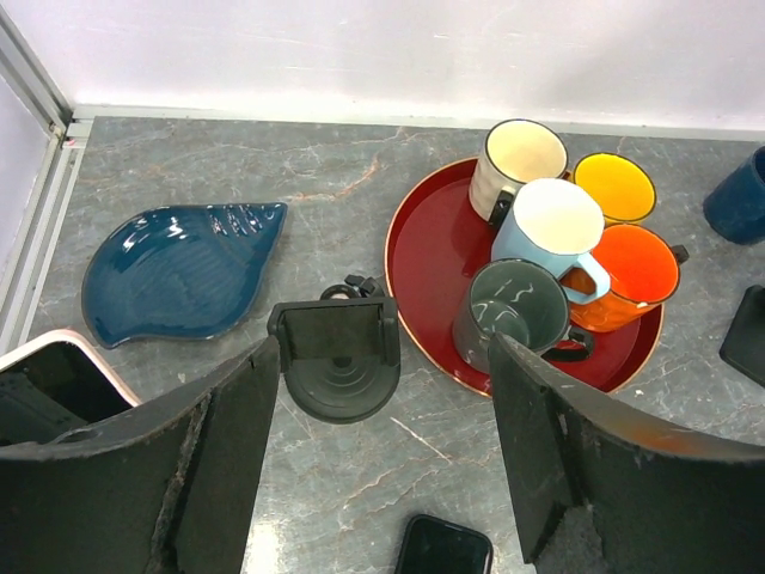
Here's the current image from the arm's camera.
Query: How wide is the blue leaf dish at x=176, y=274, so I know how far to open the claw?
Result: 16.7 cm
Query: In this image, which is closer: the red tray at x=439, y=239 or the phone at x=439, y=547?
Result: The phone
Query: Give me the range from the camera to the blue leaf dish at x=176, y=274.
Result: 46.6 cm
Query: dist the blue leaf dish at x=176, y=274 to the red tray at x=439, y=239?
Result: 28.0 cm
